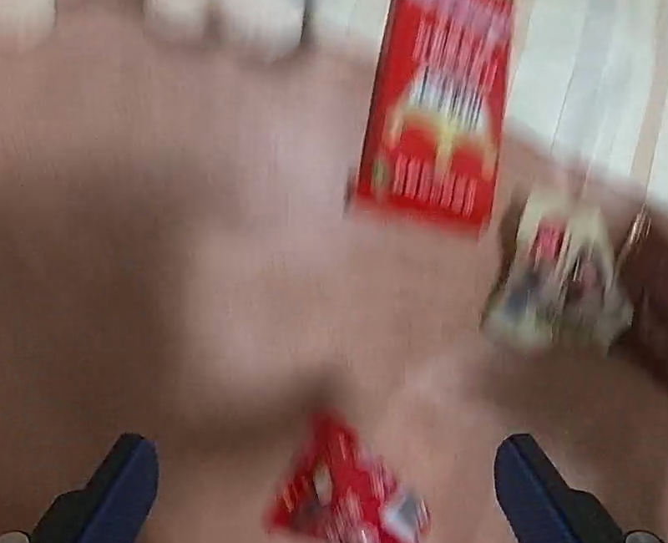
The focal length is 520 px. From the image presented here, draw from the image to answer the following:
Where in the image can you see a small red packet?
[350,510]

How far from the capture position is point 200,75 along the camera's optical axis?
0.594 feet

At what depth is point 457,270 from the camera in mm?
196

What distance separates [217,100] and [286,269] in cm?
6.9

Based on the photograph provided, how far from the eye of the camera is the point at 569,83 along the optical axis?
18.9 cm

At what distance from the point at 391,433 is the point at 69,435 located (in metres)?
0.12

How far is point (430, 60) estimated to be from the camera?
0.18 m

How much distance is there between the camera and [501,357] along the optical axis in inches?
7.78

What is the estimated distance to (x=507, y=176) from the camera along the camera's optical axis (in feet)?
0.65

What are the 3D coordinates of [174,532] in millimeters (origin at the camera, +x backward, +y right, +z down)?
(-174, -62, 101)

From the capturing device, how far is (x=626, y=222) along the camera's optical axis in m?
0.20

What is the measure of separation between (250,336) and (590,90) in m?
0.17

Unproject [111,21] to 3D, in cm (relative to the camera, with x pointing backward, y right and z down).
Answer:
(-17.5, -8.8, -10.1)

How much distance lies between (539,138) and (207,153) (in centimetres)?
13.3

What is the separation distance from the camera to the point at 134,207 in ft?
0.58
